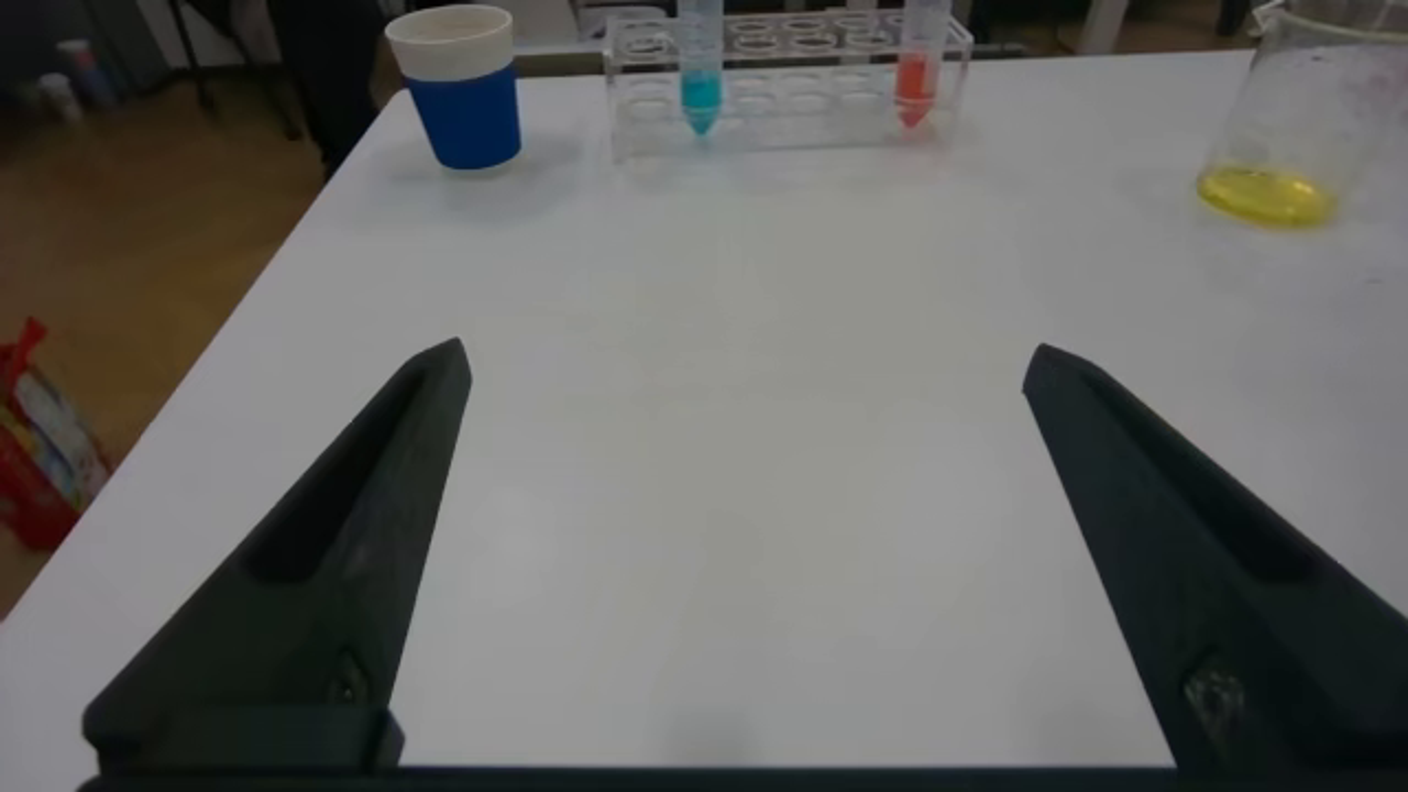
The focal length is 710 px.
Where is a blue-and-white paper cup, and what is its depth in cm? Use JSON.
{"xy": [452, 42], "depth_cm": 41.4}
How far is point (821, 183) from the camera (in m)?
0.467
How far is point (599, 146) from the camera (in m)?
0.513
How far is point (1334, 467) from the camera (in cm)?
28.4
